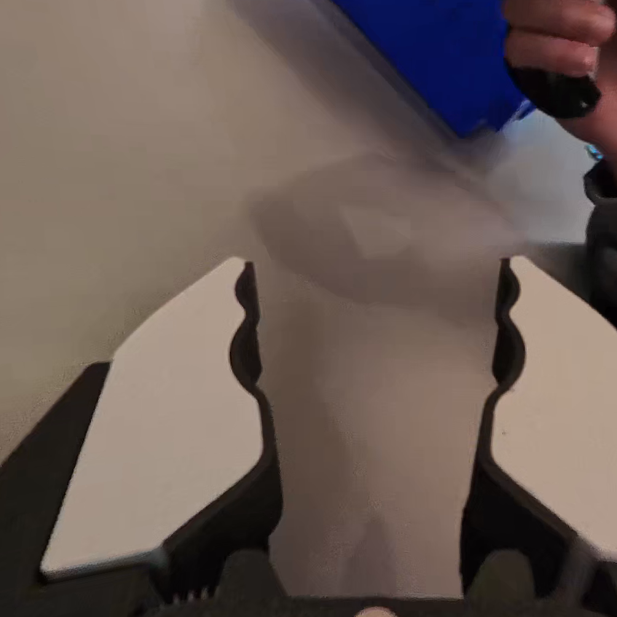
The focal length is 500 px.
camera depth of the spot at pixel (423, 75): 37.8cm.
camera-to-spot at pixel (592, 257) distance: 33.0cm.
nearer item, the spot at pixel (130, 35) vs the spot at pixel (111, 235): The spot at pixel (111, 235).
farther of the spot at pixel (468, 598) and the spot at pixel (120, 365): The spot at pixel (120, 365).
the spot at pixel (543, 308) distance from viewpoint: 9.7cm.
